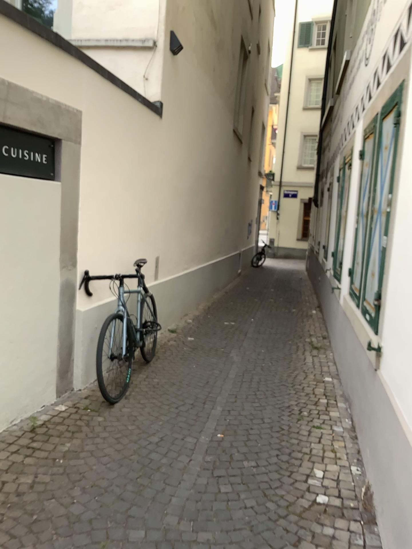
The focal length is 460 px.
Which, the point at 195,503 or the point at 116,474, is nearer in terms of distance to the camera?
the point at 195,503

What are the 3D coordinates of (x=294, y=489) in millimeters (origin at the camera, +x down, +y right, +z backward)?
(1185, 477, -2533)

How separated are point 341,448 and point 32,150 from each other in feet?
9.04

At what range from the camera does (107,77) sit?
3760 millimetres

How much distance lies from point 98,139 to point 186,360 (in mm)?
2332

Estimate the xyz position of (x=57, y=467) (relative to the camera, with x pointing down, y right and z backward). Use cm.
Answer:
(108, -83, -256)

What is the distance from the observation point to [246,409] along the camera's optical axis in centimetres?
363

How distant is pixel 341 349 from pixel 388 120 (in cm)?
224

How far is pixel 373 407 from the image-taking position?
8.26ft

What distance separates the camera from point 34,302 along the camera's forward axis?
10.0ft

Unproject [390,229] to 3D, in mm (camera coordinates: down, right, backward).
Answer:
(-240, 1014, -2551)

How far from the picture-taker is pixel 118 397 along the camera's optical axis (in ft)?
11.8

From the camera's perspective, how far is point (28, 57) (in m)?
2.76

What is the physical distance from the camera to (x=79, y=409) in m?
3.29

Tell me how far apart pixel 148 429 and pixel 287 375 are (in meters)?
1.75

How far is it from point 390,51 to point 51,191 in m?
2.42

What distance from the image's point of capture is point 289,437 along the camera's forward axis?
3146 mm

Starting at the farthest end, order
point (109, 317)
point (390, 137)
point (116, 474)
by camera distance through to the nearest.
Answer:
1. point (109, 317)
2. point (390, 137)
3. point (116, 474)

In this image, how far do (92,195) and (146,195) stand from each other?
1.15m

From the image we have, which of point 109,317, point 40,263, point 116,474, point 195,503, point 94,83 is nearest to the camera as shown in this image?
point 195,503

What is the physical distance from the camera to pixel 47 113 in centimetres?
303

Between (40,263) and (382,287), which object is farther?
(40,263)

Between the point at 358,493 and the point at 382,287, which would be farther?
the point at 382,287
